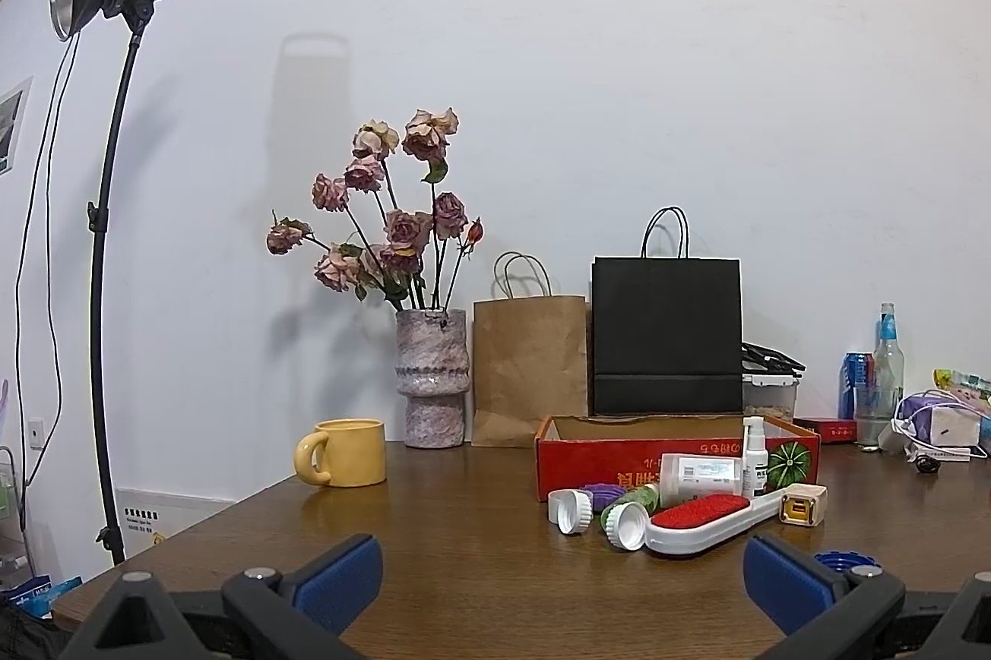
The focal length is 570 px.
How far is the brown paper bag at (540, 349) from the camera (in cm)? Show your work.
True size ≈ 20.6 cm
Edge pixels: (473, 349), (586, 350)
Size in the image = √((586 - 473)² + (350 - 349)²) = 113 px
Depth = focal length · true size / size in the image = 570 · 20.6 / 113 = 103.9 cm
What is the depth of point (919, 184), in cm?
99.1
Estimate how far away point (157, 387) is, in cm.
108.2
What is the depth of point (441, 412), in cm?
96.0
